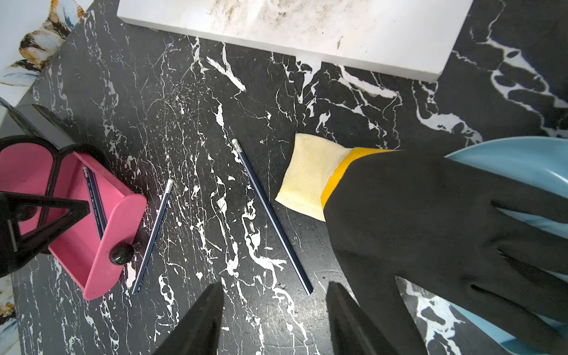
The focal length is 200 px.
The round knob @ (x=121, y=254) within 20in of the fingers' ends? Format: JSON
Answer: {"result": true}
